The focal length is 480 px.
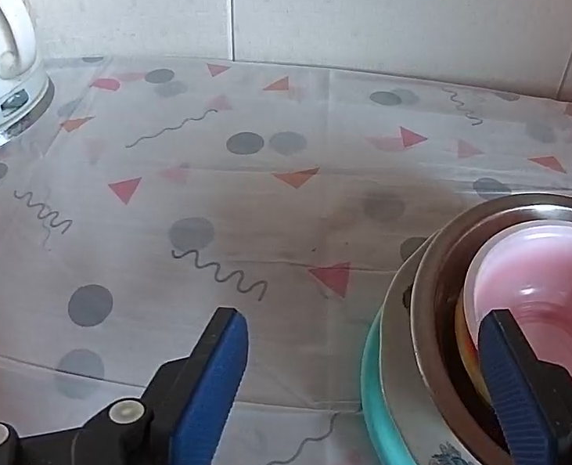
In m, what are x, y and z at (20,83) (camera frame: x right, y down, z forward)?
(-0.253, -0.130, 0.385)

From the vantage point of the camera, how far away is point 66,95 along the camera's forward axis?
44.4 centimetres

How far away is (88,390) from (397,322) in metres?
0.172

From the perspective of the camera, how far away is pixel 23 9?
0.313 m

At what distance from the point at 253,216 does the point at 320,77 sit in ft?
0.666

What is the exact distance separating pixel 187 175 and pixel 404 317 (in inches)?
8.63

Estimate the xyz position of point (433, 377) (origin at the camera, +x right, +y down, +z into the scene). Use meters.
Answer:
(0.055, 0.057, 0.172)

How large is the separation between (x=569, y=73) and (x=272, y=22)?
0.358 m

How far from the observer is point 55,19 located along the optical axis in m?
0.459

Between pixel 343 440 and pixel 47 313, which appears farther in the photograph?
pixel 47 313

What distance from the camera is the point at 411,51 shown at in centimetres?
48.1

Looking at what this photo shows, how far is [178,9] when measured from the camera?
17.99 inches

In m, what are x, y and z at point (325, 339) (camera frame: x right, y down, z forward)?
(0.022, 0.061, 0.269)

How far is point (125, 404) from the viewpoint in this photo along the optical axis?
0.263 feet

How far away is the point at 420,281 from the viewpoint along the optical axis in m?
0.204

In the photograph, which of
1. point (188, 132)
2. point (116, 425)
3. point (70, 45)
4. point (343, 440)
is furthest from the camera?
point (70, 45)

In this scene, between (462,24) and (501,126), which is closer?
(501,126)

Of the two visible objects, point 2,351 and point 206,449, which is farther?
point 2,351

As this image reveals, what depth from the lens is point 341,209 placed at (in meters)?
0.339

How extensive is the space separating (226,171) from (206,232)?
6.4cm

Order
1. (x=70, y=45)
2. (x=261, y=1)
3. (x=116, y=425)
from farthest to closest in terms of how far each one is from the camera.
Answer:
(x=70, y=45)
(x=261, y=1)
(x=116, y=425)

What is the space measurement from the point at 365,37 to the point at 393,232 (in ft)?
0.838

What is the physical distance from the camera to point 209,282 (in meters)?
0.296
